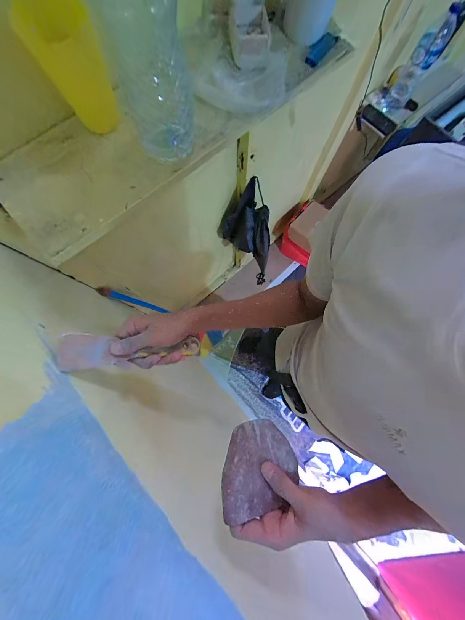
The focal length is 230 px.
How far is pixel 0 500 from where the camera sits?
0.472 ft

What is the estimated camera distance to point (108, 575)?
0.539ft

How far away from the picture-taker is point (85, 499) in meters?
0.188

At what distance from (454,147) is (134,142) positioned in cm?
40.4

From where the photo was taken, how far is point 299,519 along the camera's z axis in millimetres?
252

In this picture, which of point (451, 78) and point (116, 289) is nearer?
point (116, 289)

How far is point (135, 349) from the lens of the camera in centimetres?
32.7

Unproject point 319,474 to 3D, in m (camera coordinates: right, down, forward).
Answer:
(0.532, 1.003, 1.380)

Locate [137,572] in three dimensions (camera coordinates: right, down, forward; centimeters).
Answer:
(-7.6, 21.2, 18.2)

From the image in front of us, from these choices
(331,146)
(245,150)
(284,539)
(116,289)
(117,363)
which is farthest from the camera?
(331,146)

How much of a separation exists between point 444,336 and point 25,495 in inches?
12.30

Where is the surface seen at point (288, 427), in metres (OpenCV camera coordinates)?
(0.362, 0.754, 1.459)

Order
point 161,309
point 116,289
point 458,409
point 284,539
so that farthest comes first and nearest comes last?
point 161,309 > point 116,289 > point 284,539 > point 458,409

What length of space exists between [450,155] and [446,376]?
15.2 centimetres

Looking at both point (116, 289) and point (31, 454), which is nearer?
point (31, 454)

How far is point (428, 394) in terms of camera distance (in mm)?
171

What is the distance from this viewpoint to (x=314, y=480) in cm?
136.1

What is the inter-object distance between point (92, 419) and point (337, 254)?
0.332 m

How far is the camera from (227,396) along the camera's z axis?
1466 millimetres

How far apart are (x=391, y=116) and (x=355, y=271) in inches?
50.97

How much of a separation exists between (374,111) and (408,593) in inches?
87.06

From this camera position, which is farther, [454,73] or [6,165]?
[454,73]

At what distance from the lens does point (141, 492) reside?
245mm
